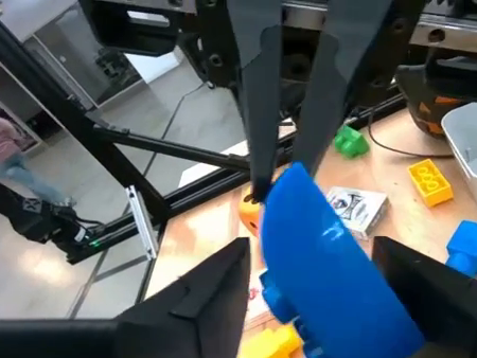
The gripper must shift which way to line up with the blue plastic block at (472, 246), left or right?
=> Right.
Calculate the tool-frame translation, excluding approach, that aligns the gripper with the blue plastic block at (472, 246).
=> You'd move 7.0 in right and 4.3 in down.
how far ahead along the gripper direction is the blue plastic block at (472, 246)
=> About 7.6 in, forward only.
